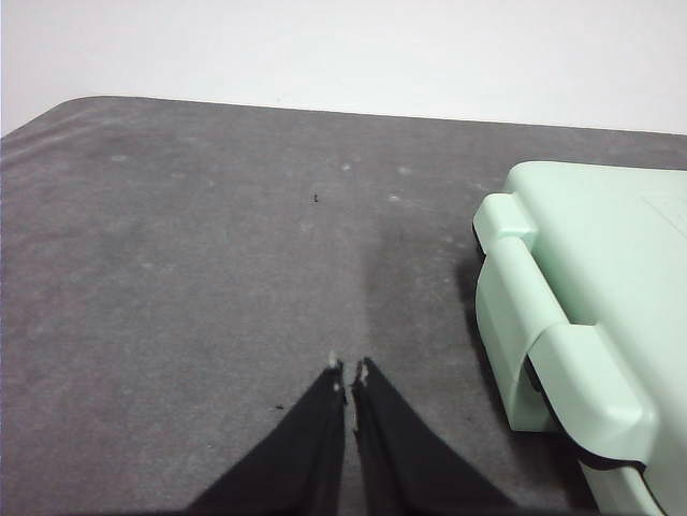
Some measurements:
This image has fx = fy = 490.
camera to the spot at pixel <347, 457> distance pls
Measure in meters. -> 0.234 m
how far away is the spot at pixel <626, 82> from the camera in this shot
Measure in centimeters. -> 67.3 cm
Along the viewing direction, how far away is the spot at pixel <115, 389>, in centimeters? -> 25.6 cm
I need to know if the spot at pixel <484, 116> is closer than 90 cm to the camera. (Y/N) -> Y
